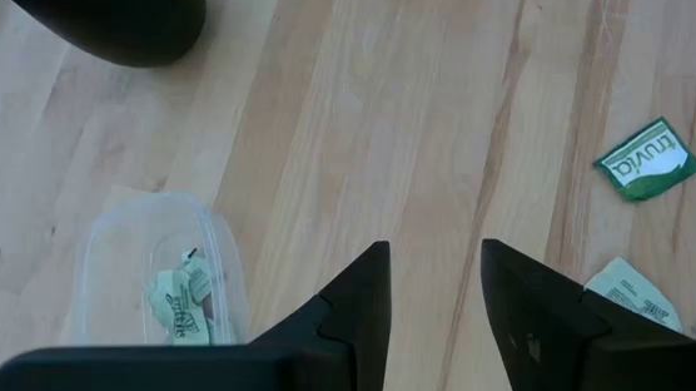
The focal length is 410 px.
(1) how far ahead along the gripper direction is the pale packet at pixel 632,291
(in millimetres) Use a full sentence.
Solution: To be level with the pale packet at pixel 632,291, the gripper must still advance 102 millimetres.
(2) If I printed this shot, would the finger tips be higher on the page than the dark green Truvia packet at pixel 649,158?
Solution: No.
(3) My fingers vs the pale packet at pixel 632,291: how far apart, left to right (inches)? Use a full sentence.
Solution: The sideways correction needed to align the end effector with the pale packet at pixel 632,291 is 5.0 inches to the right.
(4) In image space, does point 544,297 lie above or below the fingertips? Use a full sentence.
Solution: Point 544,297 appears below the fingertips in the 2D image.
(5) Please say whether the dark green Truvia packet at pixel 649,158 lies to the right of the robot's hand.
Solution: yes
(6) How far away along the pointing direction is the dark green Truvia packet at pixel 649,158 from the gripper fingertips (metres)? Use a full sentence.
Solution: Measured along the approach axis, the fingertips are short of the dark green Truvia packet at pixel 649,158 by 0.142 metres.
